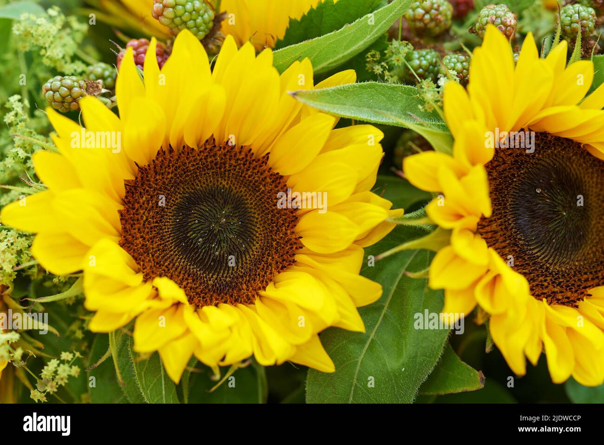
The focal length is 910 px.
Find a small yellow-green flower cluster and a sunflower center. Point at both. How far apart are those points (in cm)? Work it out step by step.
Small yellow-green flower cluster: at (52, 38), depth ≈ 36.6 cm
Sunflower center: at (209, 222), depth ≈ 34.5 cm
Difference in the image plane ≈ 9.8 cm
Depth difference = 36.6 - 34.5 = 2.1 cm
Straight-line distance = sqrt(difference in the image plane^2 + depth difference^2) = sqrt(9.8^2 + 2.1^2) = 10.0 cm
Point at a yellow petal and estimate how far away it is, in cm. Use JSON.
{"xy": [301, 144], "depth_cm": 33.1}
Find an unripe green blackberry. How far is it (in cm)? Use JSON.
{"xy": [64, 92], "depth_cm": 33.7}
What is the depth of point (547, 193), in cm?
34.3
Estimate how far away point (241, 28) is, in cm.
36.2
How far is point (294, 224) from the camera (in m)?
0.345
